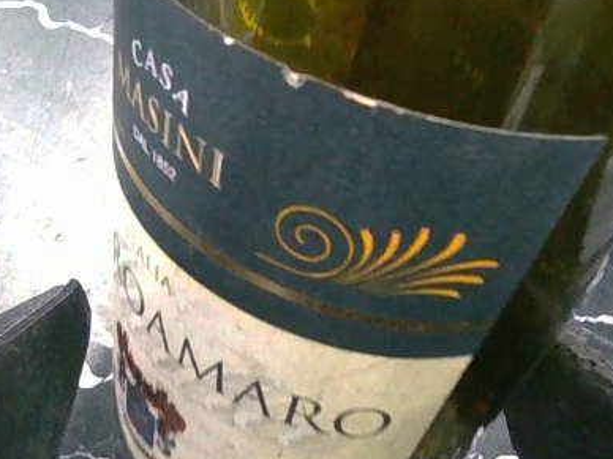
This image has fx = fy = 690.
- which is deeper the spot at (x=522, y=126) or the spot at (x=18, y=172)
= spot at (x=18, y=172)
- Depth estimate for the spot at (x=154, y=133), please. In centimetres, please. Leave out the unit.
= 7
- How far back from the lens is the spot at (x=18, y=410)? In centimetres, please. Leave out the unit.
= 11
- From where this photo was taken, how far away is the spot at (x=149, y=275)? In centimetres, please. Leave out the unit.
= 9
- What is the true 3D distance from the spot at (x=522, y=126) to the spot at (x=18, y=172)? In centimetres, please. Leave out the unit.
= 19
- depth from camera for the spot at (x=384, y=287)
In centimetres, please. Leave out the unit.
= 7
- What's the camera depth reading for the spot at (x=247, y=49)? In centimetres, please. Leave out the unit.
= 6
